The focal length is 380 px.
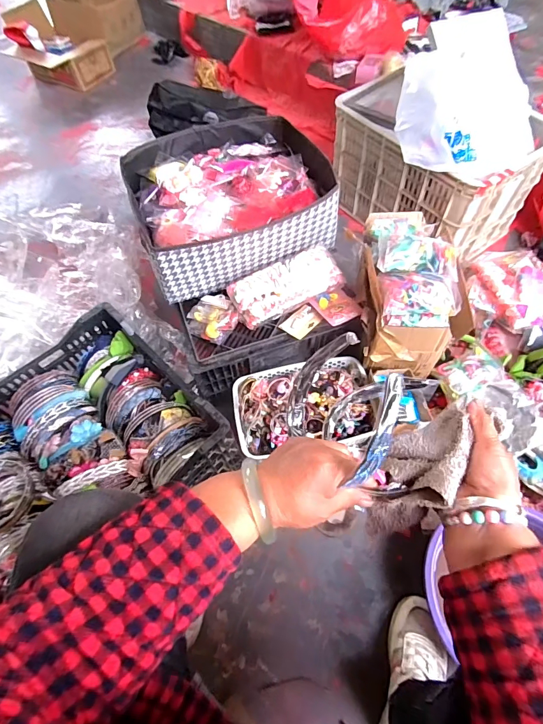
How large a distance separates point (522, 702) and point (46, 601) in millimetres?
324

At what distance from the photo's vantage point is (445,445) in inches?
13.72

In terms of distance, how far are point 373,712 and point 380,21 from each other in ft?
6.094

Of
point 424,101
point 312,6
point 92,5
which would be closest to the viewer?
point 424,101

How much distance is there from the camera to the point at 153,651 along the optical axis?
0.281m

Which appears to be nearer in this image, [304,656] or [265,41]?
[304,656]

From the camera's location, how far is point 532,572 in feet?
0.887

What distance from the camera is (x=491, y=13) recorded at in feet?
3.003

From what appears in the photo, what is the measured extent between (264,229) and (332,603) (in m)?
0.719

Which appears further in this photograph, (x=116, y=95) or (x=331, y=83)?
(x=116, y=95)

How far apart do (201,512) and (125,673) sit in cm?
11.6

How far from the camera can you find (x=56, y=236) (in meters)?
1.060

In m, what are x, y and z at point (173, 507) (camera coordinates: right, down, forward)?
(-0.081, 0.119, 0.312)

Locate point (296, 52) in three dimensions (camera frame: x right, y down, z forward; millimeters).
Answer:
(100, -1232, 1516)

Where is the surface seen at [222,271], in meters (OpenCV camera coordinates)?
(-0.101, -0.187, 0.792)

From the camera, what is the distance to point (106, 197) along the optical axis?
1408mm

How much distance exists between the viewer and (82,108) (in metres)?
1.811

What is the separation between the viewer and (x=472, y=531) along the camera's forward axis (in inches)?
12.12

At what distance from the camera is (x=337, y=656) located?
0.679m

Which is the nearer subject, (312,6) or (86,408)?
(86,408)

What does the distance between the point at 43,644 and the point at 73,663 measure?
0.077 feet

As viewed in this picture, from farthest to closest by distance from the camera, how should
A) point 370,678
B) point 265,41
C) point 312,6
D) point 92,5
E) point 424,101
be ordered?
1. point 92,5
2. point 265,41
3. point 312,6
4. point 424,101
5. point 370,678

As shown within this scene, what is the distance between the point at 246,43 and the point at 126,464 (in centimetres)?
183.1
